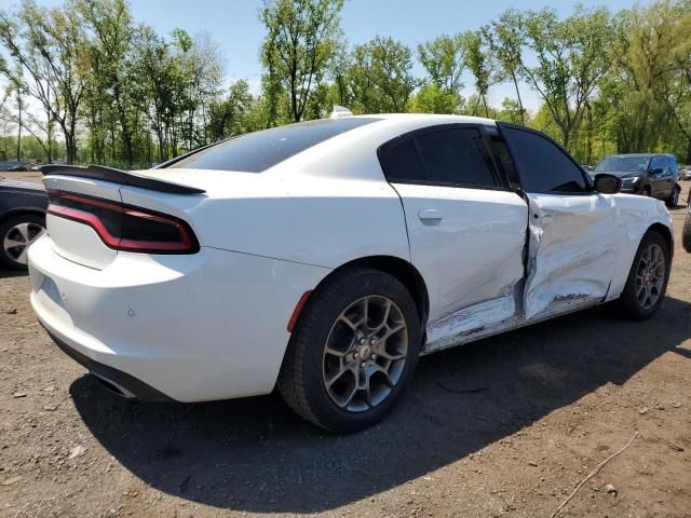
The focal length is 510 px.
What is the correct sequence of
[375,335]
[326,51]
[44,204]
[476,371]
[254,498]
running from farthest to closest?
1. [326,51]
2. [44,204]
3. [476,371]
4. [375,335]
5. [254,498]

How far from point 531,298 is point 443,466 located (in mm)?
1439

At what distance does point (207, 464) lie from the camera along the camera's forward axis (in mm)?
2203

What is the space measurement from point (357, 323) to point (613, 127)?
55420 mm

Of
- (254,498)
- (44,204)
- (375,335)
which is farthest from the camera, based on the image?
(44,204)

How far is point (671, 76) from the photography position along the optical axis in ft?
136

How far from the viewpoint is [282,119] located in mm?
35781

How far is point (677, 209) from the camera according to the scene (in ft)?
49.9

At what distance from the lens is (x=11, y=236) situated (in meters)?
5.84

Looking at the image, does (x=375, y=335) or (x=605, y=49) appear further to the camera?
(x=605, y=49)

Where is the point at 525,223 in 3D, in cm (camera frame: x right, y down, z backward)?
(110, -21, -313)

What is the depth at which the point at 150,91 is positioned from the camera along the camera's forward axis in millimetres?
33719

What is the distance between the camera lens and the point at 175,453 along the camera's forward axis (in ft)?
7.48

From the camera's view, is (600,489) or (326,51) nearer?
(600,489)

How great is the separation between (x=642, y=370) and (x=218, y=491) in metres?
2.75

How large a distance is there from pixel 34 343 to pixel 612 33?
44.8m

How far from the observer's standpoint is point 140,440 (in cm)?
237

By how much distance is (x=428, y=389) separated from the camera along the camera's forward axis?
2.98 m

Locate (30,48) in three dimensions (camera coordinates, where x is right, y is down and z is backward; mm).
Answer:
(-21935, -14711, -35750)

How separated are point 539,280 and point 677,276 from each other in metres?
3.88

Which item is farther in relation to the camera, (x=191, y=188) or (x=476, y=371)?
(x=476, y=371)

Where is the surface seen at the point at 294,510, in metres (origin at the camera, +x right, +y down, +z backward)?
(-0.19, 0.95, -1.93)

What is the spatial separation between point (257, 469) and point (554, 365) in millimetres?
2115
